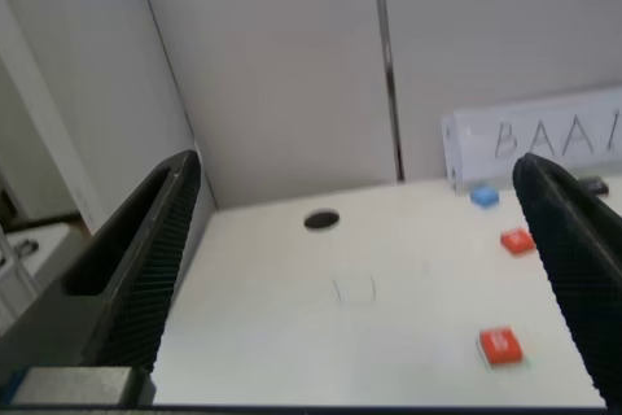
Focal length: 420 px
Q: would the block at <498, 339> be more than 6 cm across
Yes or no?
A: no
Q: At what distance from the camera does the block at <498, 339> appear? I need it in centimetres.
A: It's 40.5 cm away.
